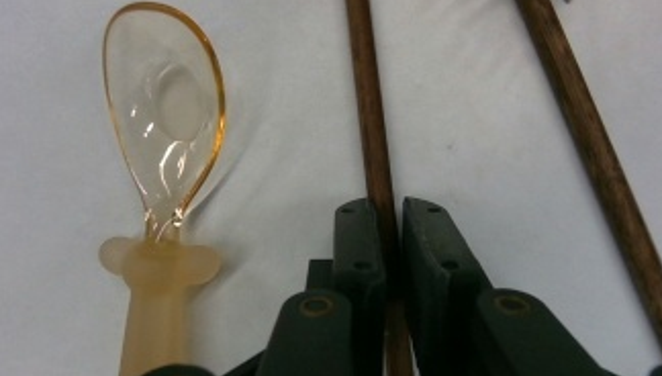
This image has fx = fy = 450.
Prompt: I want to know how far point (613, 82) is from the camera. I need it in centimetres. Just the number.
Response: 10.8

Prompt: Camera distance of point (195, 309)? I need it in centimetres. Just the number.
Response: 11.2

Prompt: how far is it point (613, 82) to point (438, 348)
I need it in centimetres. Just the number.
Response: 8.4

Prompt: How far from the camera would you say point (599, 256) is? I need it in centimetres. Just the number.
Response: 11.0

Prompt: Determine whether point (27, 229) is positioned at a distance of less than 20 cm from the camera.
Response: yes

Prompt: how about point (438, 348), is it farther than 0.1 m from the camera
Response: no

